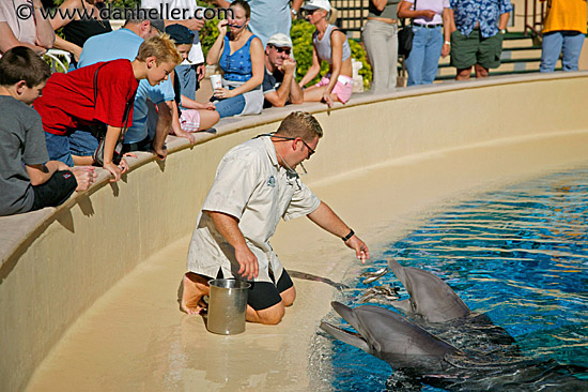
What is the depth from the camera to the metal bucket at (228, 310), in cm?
508.6
